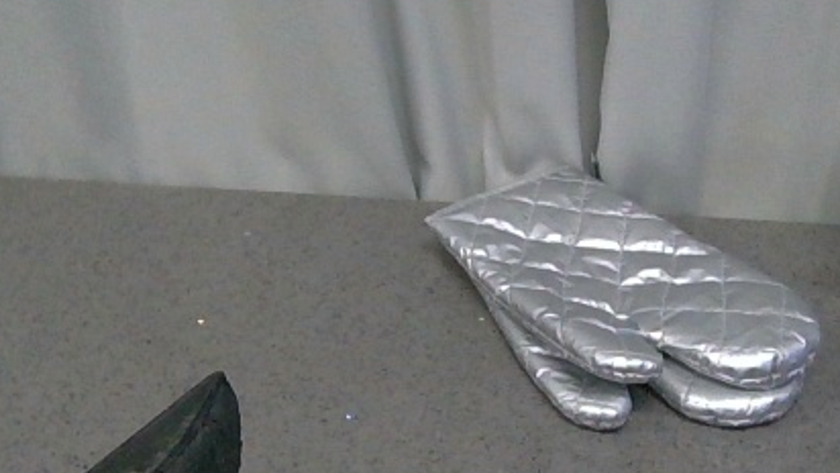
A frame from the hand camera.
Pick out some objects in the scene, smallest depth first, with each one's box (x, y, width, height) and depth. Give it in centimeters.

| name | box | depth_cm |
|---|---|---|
| silver oven mitt | [481, 294, 151, 136] | 48.2 |
| silver oven mitt | [648, 359, 155, 69] | 49.0 |
| silver oven mitt | [426, 171, 394, 218] | 56.5 |

